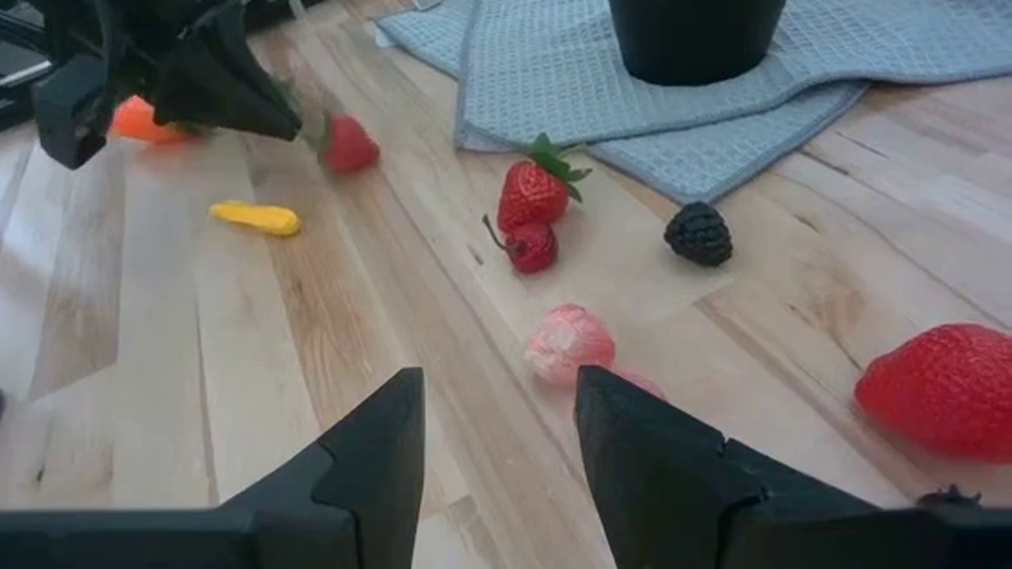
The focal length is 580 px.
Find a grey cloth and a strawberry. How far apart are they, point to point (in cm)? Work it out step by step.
Grey cloth: at (883, 22), depth ≈ 31.6 cm
Strawberry: at (934, 389), depth ≈ 16.0 cm
Offset across the image ≈ 20.5 cm
Depth offset = 31.6 - 16.0 = 15.6 cm
Total distance = sqrt(offset across the image^2 + depth offset^2) = sqrt(20.5^2 + 15.6^2) = 25.8 cm
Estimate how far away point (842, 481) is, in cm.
17.2
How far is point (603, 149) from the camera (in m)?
0.306
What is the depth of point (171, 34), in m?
0.304
